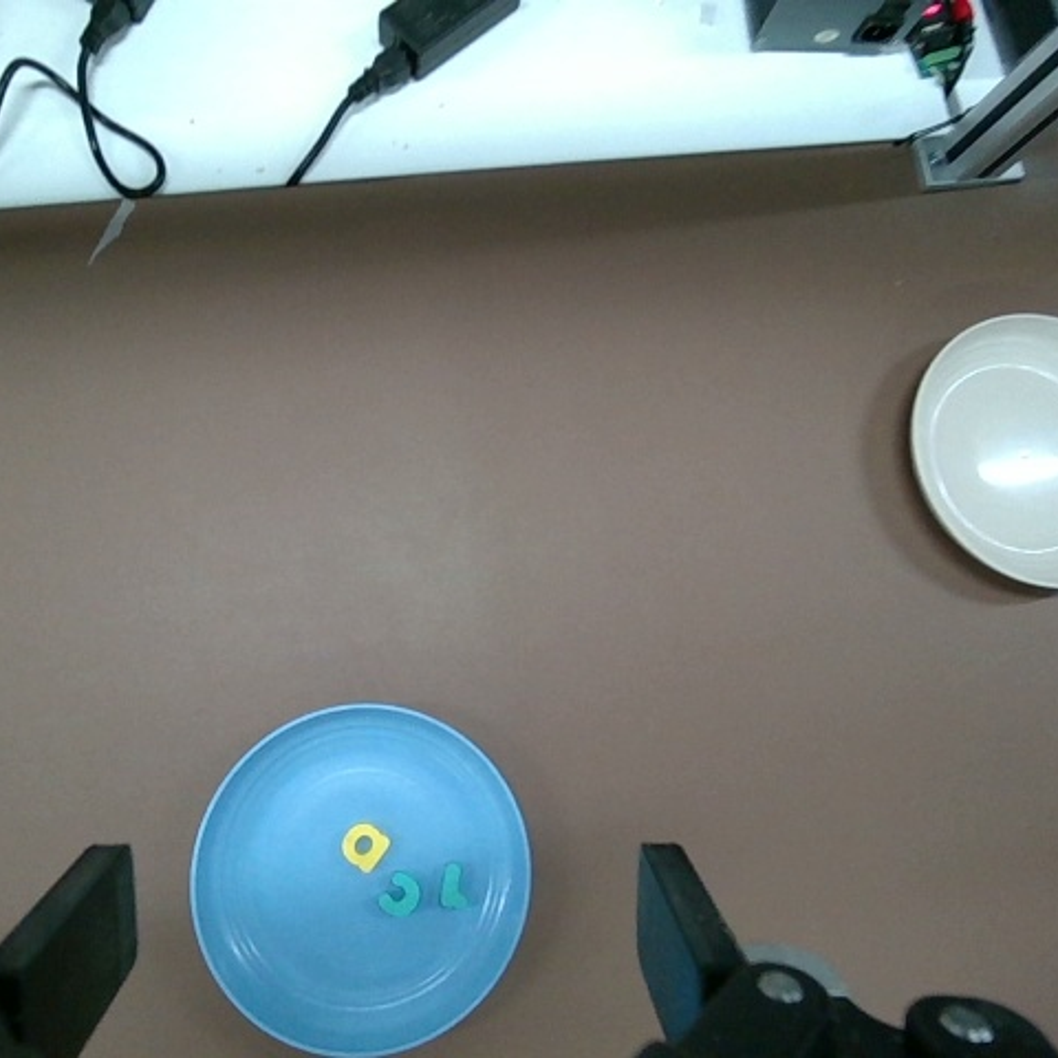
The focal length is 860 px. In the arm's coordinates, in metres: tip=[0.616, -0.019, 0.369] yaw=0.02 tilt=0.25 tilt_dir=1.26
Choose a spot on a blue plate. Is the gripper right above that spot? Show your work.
Blue plate: pixel (340, 975)
Where the gripper would land: (380, 731)
Error right in the image ~ -0.025 m
Error up in the image ~ -0.141 m
Image right, in the arm's axes = (cos(yaw), sin(yaw)) = (cos(0.02), sin(0.02)) = (1.000, 0.020)
Image up, in the arm's axes = (-sin(yaw), cos(yaw)) = (-0.020, 1.000)
Move = error right * image right + error up * image up = -0.025 * (1.000, 0.020) + (-0.141) * (-0.020, 1.000) = (-0.022, -0.141) m
Target = tip + move = (0.616, -0.019) + (-0.022, -0.141) = (0.594, -0.160) m
Distance to move = sqrt((-0.022)**2 + (-0.141)**2) = 0.143 m
Lined up (within 0.02 m)? 0.143 >= 0.02, so no
